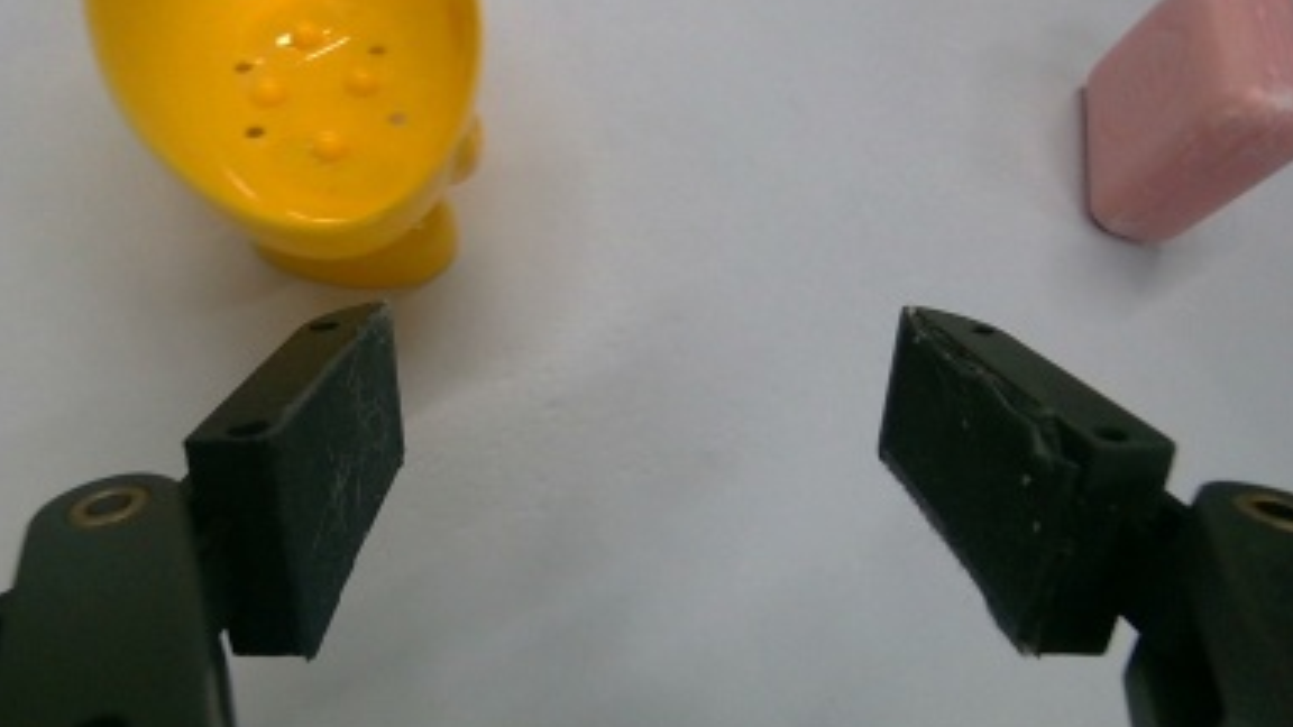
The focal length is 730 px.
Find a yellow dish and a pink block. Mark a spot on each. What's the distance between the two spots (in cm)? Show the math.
Yellow dish: at (291, 72), depth ≈ 15.3 cm
Pink block: at (1197, 89), depth ≈ 20.6 cm
Offset across the image ≈ 23.5 cm
Depth offset = 20.6 - 15.3 = 5.3 cm
Straight-line distance = sqrt(offset across the image^2 + depth offset^2) = sqrt(23.5^2 + 5.3^2) = 24.1 cm
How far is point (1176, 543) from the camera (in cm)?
6.9
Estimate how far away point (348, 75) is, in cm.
15.4
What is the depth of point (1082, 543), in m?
0.074
